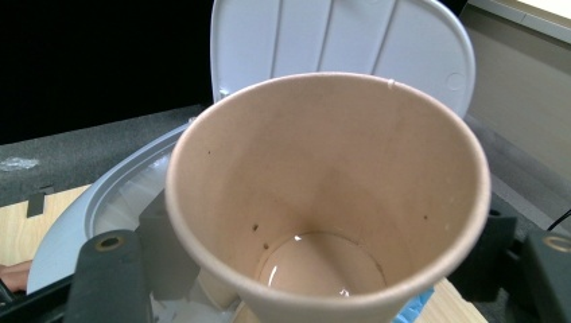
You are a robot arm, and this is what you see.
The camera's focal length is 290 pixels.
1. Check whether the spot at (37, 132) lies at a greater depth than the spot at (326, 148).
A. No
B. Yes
B. Yes
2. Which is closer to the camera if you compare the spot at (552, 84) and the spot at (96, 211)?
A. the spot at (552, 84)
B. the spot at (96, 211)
B. the spot at (96, 211)
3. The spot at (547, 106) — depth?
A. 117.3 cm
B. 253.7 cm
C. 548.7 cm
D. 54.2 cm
A. 117.3 cm
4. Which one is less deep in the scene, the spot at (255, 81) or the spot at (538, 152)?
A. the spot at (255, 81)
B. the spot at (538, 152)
A. the spot at (255, 81)
